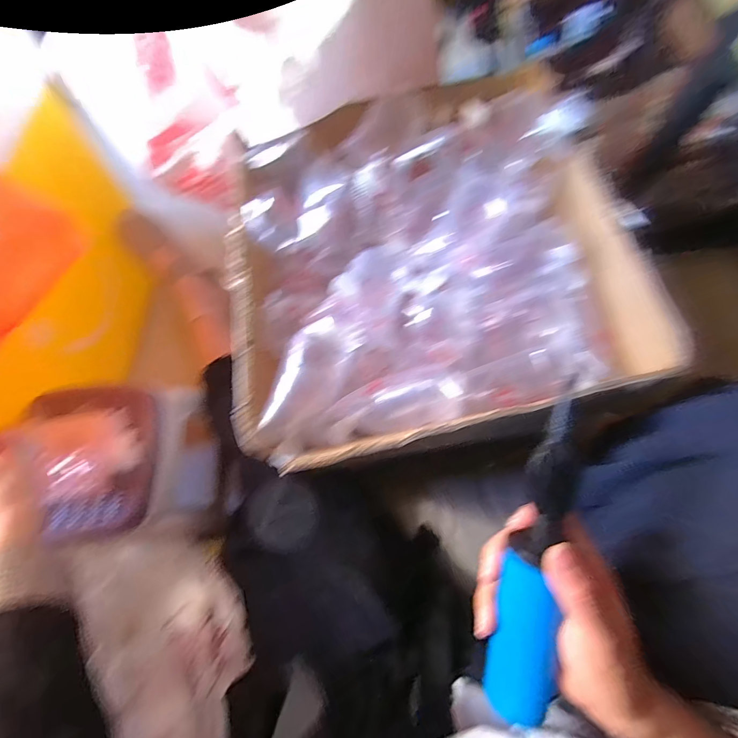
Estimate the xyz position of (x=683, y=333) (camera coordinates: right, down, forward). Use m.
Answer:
(0.271, -0.030, 0.322)

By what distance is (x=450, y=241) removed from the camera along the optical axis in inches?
16.97

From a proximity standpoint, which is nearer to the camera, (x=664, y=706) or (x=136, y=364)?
(x=664, y=706)

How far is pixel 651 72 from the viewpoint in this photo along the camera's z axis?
785mm

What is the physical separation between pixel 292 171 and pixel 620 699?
0.549 meters

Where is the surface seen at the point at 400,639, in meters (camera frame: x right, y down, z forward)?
(0.033, 0.285, 0.392)

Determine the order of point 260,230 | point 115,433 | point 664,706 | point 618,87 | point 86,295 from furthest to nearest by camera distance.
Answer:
point 618,87
point 86,295
point 115,433
point 260,230
point 664,706

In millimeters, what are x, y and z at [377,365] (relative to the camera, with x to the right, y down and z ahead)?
(10, -4, 452)

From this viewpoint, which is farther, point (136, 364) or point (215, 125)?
point (136, 364)

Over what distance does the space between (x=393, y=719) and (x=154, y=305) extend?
0.785 metres

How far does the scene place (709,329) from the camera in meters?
0.736

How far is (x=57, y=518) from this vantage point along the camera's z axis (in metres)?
0.495

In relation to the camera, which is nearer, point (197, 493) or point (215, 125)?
point (215, 125)

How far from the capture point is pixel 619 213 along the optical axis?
0.365 meters

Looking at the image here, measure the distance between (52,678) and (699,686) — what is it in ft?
1.586

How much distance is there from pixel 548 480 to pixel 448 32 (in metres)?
1.100

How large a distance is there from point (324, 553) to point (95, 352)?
0.625 m

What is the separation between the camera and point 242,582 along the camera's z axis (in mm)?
508

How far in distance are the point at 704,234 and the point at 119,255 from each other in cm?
106.8

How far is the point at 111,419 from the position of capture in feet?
1.737

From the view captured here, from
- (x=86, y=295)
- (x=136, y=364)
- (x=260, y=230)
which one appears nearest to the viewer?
(x=260, y=230)

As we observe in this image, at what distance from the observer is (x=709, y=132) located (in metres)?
0.562

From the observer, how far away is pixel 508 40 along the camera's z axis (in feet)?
3.145
